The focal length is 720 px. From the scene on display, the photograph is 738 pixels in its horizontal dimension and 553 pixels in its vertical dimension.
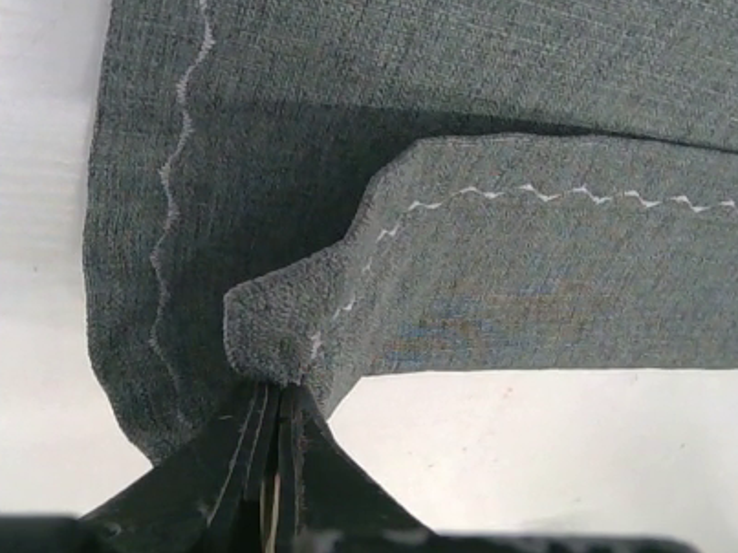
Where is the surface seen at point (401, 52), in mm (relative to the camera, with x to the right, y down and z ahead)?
(8, -54, 176)

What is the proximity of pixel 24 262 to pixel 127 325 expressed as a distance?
0.105 ft

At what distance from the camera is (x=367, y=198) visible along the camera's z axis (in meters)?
0.187

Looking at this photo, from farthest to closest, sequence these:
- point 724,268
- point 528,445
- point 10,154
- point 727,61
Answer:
point 528,445 > point 724,268 > point 727,61 > point 10,154

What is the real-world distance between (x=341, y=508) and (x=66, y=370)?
0.167 meters

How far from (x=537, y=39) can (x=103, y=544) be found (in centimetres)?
17.6

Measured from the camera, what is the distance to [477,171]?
0.203 m

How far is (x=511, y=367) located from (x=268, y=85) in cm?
15.0

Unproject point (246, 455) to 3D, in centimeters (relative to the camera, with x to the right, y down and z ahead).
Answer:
(-1.7, 2.5, 9.8)

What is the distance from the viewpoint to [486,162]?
0.665ft

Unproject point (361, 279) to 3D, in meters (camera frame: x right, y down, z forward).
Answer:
(-0.002, 0.001, 0.196)

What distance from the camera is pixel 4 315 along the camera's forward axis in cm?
19.5

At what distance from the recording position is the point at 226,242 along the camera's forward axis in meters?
0.190

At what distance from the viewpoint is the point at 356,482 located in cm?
8.8

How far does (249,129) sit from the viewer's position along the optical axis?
0.572 ft

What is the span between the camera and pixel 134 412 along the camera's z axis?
0.206 meters

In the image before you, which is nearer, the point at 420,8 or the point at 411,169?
the point at 420,8

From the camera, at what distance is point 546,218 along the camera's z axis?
8.84 inches

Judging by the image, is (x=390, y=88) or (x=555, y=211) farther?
(x=555, y=211)

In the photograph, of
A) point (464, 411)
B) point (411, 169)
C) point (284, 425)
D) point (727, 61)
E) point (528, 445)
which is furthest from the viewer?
point (528, 445)

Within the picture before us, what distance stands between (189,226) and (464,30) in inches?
3.29

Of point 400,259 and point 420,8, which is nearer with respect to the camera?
point 420,8

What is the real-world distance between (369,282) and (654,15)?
0.334 ft
